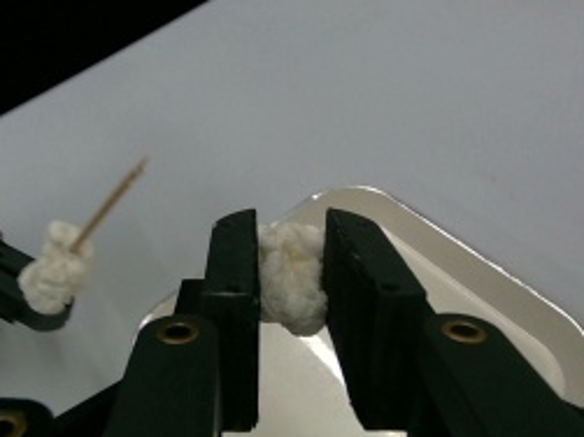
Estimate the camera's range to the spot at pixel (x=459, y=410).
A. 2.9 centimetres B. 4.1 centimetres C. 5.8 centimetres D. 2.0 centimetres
C.
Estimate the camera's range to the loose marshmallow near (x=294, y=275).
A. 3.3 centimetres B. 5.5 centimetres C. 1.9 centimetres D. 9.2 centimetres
D.
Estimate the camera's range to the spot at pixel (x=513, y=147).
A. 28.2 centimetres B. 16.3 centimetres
A.
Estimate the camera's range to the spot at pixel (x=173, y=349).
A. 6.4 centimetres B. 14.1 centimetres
A.
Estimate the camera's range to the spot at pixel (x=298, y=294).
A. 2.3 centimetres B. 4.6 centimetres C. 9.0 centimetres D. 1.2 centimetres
C.
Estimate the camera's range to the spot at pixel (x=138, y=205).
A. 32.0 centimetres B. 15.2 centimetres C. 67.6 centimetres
A.
